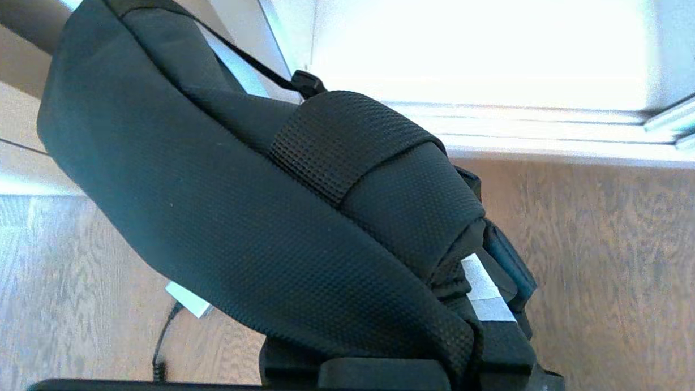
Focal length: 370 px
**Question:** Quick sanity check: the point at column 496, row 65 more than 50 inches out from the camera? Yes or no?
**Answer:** No

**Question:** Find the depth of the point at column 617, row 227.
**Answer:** 32.5 inches

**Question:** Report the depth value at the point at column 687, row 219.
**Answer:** 32.2 inches

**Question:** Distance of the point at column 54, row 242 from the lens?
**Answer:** 35.5 inches

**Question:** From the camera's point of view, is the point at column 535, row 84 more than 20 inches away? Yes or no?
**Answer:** Yes

